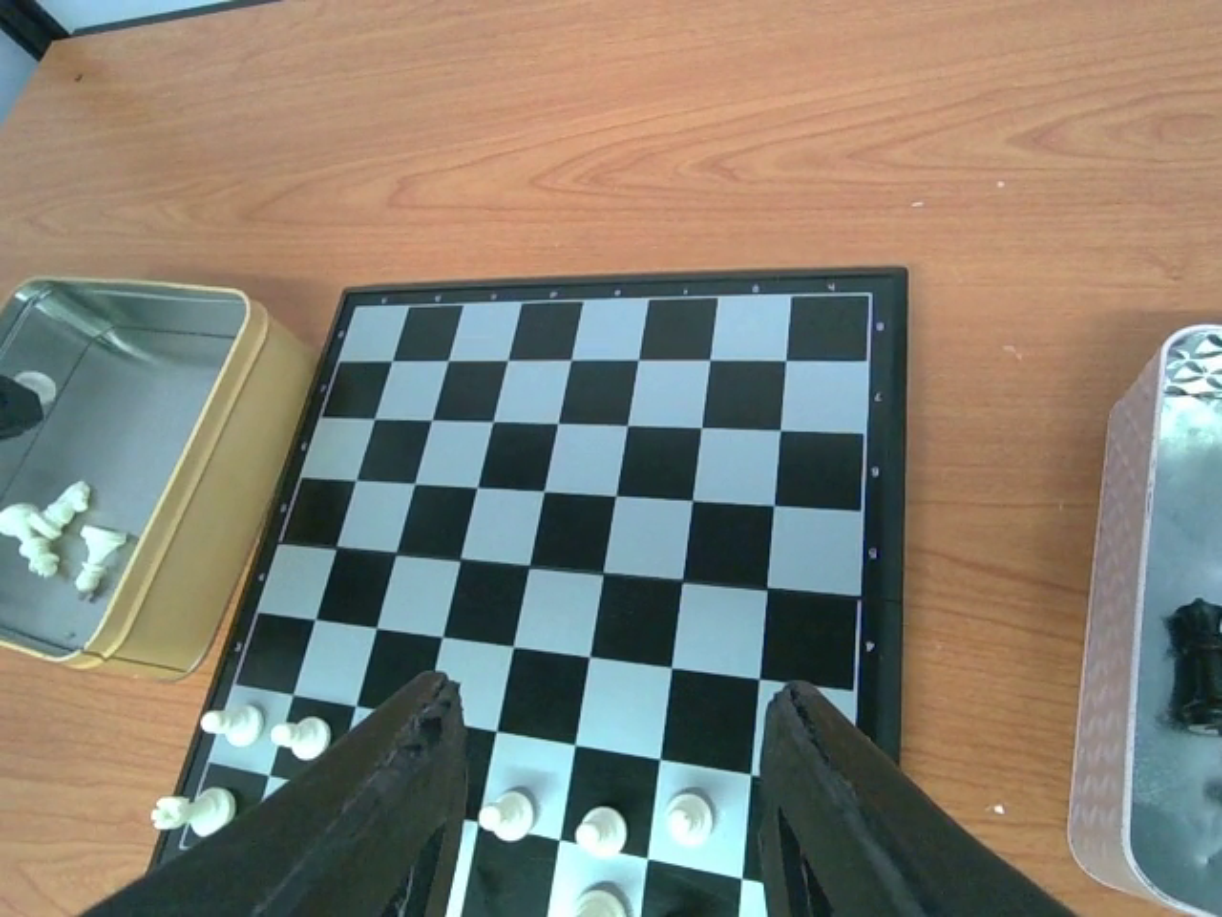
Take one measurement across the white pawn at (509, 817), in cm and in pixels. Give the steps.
Actual size ≈ 1.7 cm
Edges: (489, 830), (533, 803)
Size in the image = √((533 − 489)² + (830 − 803)²) = 52 px
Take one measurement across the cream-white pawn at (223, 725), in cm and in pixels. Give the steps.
Actual size ≈ 2.3 cm
Edges: (201, 725), (262, 725)
Size in the image = 262 − 201 = 61 px
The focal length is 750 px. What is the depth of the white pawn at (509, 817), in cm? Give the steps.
Depth = focal length × actual size / size in the image = 750 × 1.7 / 52 = 24.5 cm
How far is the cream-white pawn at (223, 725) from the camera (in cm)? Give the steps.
Depth = focal length × actual size / size in the image = 750 × 2.3 / 61 = 28.3 cm
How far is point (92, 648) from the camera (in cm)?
29.9
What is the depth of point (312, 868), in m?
0.05
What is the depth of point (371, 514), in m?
0.34
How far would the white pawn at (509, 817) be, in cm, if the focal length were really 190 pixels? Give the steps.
Depth = focal length × actual size / size in the image = 190 × 1.7 / 52 = 6.2 cm
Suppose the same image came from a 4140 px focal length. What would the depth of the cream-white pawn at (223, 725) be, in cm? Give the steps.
Depth = focal length × actual size / size in the image = 4140 × 2.3 / 61 = 156.1 cm
